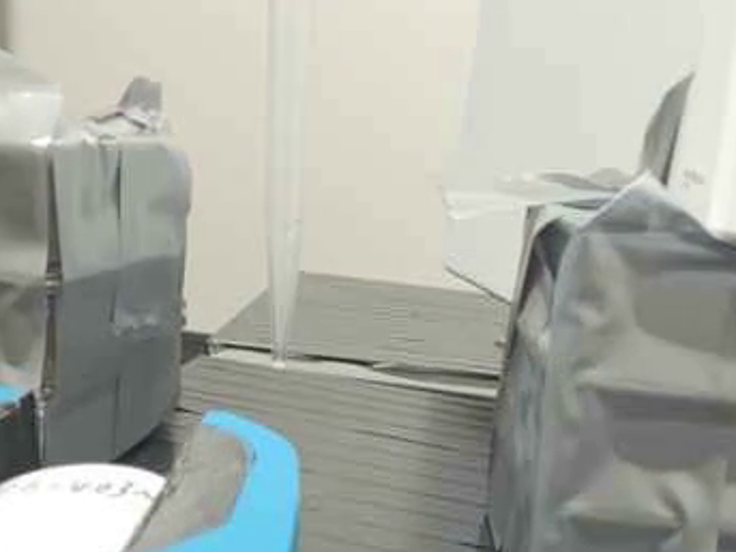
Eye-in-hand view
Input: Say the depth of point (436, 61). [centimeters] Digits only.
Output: 105.7
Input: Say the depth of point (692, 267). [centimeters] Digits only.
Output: 23.6
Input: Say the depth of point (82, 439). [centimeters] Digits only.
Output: 30.7
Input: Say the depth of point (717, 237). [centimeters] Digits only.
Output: 23.3
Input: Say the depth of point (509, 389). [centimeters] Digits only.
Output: 29.6
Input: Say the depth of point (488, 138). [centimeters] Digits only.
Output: 51.4
